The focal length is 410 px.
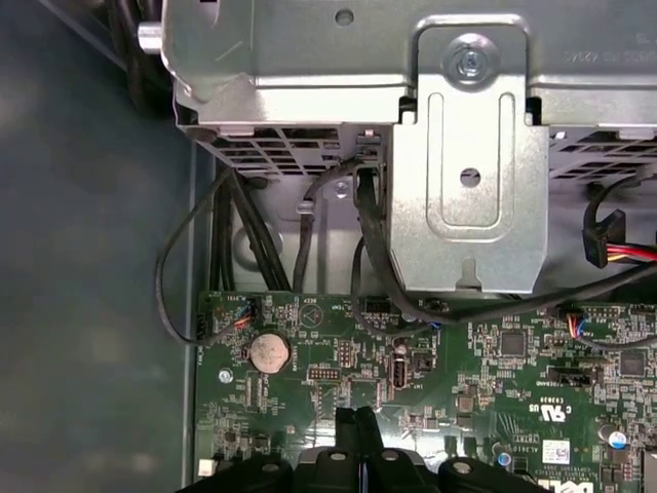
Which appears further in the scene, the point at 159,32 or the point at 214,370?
the point at 214,370

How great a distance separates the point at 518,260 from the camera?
0.124m

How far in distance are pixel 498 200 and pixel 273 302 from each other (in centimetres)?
12.6

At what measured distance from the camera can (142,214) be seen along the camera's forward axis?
6.47 inches

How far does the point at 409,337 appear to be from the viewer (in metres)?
0.207

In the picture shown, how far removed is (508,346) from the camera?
0.203m

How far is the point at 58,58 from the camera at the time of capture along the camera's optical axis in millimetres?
117

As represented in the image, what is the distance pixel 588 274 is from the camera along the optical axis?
213 millimetres

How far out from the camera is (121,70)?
14.7 cm

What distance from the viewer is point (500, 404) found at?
0.664 feet

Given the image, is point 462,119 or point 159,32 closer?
point 159,32

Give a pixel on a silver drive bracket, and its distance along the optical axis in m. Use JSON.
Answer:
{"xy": [467, 196], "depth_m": 0.125}

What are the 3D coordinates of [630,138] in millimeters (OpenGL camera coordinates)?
(98, 37, -130)

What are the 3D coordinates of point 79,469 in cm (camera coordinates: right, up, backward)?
(-8.0, -7.0, -12.9)

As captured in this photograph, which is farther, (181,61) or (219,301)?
(219,301)

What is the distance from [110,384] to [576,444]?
0.703ft

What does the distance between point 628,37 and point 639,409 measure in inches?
6.79

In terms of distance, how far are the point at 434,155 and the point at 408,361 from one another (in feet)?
0.383
